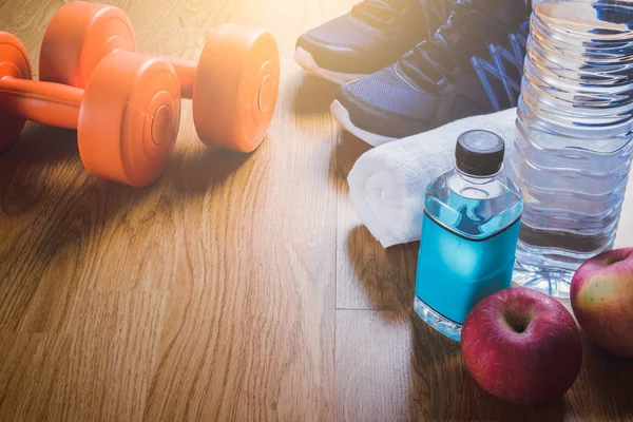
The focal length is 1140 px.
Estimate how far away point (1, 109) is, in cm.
91.9
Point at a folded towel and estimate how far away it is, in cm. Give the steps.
Pixel: (410, 175)
Edges: (360, 215), (516, 110)
Span in the image = √((516 - 360)² + (215 - 110)²) = 188 px
Physical span ≈ 13.6 cm
Distance from the camera = focal length × physical span / span in the image = 1140 × 13.6 / 188 = 82.5 cm
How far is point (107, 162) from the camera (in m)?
0.855
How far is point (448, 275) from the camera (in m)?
0.740
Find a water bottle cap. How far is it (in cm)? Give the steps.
Pixel: (479, 153)
Edges: (455, 153), (502, 153)
Span in the image = 502 - 455 = 47 px
Physical span ≈ 2.9 cm
Distance from the camera = focal length × physical span / span in the image = 1140 × 2.9 / 47 = 70.3 cm
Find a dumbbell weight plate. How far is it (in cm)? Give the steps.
Pixel: (129, 118)
Edges: (119, 181), (140, 55)
Span in the image = √((140 - 119)² + (181 - 55)²) = 128 px
Physical span ≈ 9.6 cm
Distance from the camera = focal length × physical span / span in the image = 1140 × 9.6 / 128 = 85.5 cm
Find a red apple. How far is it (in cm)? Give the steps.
Pixel: (521, 346)
Edges: (468, 314), (575, 378)
Span in the image = √((575 - 468)² + (378 - 314)²) = 125 px
Physical span ≈ 7.5 cm
Distance from the camera = focal length × physical span / span in the image = 1140 × 7.5 / 125 = 68.4 cm
